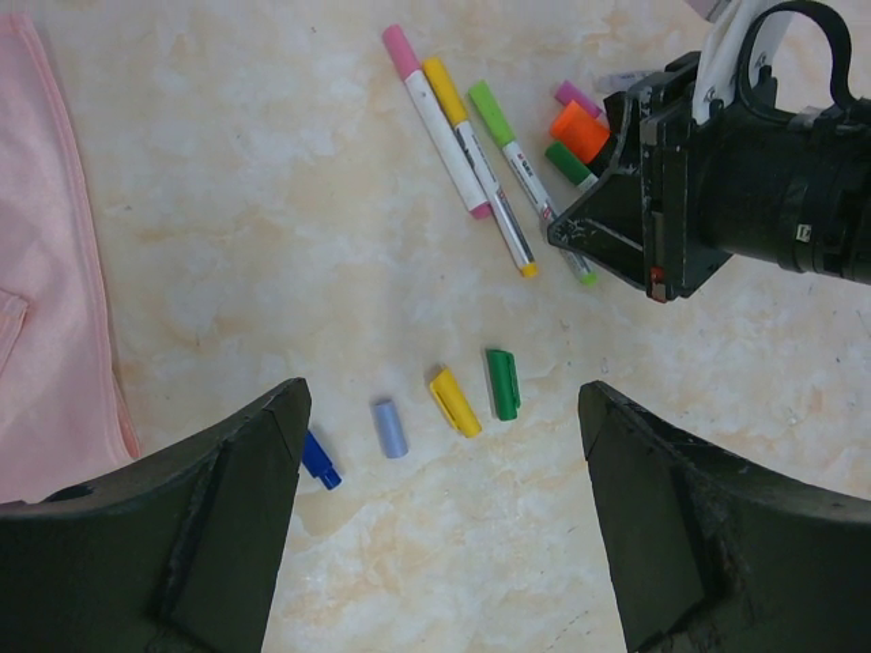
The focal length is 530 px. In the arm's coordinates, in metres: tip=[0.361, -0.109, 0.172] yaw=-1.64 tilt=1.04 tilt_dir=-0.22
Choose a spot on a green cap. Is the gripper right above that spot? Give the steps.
Green cap: at (485, 102)
Where the gripper would land: (381, 400)
Offset right in the image: about 0.058 m
Offset up in the image: about 0.177 m
Image right, in the arm's axes = (cos(yaw), sin(yaw)) = (cos(-1.64), sin(-1.64)) = (-0.069, -0.998)
Image up, in the arm's axes = (-sin(yaw), cos(yaw)) = (0.998, -0.069)
Move = offset right * image right + offset up * image up = 0.058 * (-0.069, -0.998) + 0.177 * (0.998, -0.069) = (0.173, -0.070) m
New position = tip + move = (0.361, -0.109) + (0.173, -0.070) = (0.534, -0.179) m
Length of the move = sqrt(0.173^2 + (-0.070)^2) = 0.187 m
Lined up (within 0.02 m)? 0.187 >= 0.02, so no
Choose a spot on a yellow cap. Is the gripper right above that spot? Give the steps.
Yellow cap: at (445, 391)
Where the gripper would land: (381, 400)
Offset right in the image: about 0.036 m
Offset up in the image: about 0.005 m
Image right, in the arm's axes = (cos(yaw), sin(yaw)) = (cos(-1.64), sin(-1.64)) = (-0.069, -0.998)
Image up, in the arm's axes = (-sin(yaw), cos(yaw)) = (0.998, -0.069)
Move = offset right * image right + offset up * image up = 0.036 * (-0.069, -0.998) + 0.005 * (0.998, -0.069) = (0.003, -0.036) m
New position = tip + move = (0.361, -0.109) + (0.003, -0.036) = (0.364, -0.145) m
Length of the move = sqrt(0.003^2 + (-0.036)^2) = 0.036 m
Lined up (within 0.02 m)? 0.036 >= 0.02, so no
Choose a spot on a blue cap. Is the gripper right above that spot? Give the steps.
Blue cap: at (388, 425)
Where the gripper would land: (381, 400)
Offset right in the image: about 0.004 m
Offset up in the image: about -0.013 m
Image right, in the arm's axes = (cos(yaw), sin(yaw)) = (cos(-1.64), sin(-1.64)) = (-0.069, -0.998)
Image up, in the arm's axes = (-sin(yaw), cos(yaw)) = (0.998, -0.069)
Move = offset right * image right + offset up * image up = 0.004 * (-0.069, -0.998) + (-0.013) * (0.998, -0.069) = (-0.013, -0.003) m
New position = tip + move = (0.361, -0.109) + (-0.013, -0.003) = (0.348, -0.112) m
Length of the move = sqrt((-0.013)^2 + (-0.003)^2) = 0.013 m
Lined up (within 0.02 m)? 0.013 < 0.02, so yes
